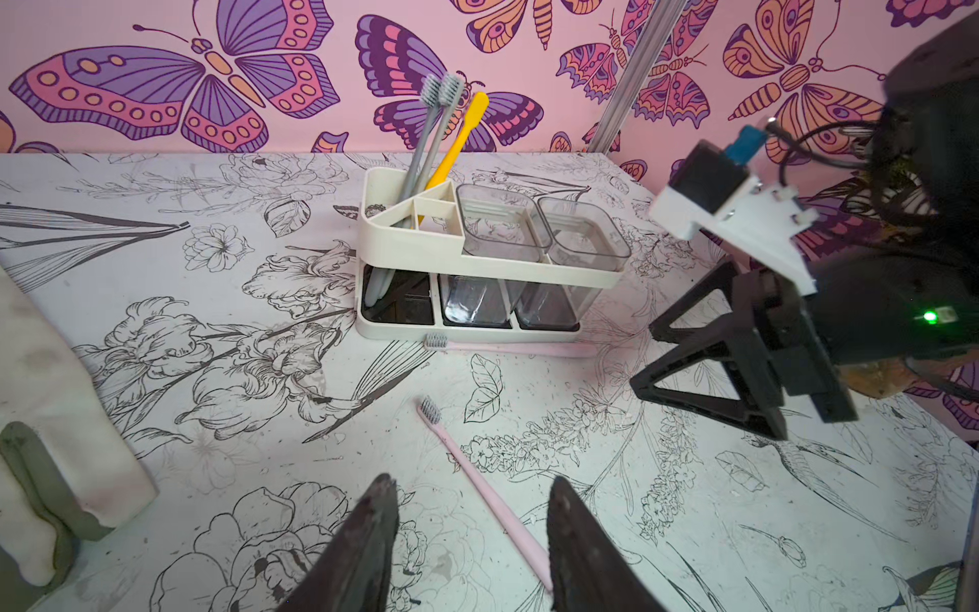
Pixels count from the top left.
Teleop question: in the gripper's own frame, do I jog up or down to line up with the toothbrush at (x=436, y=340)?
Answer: down
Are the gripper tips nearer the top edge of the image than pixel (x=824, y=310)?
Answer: no
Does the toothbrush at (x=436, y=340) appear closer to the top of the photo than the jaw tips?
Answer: yes
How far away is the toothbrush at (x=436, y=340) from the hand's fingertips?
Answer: about 8.8 inches
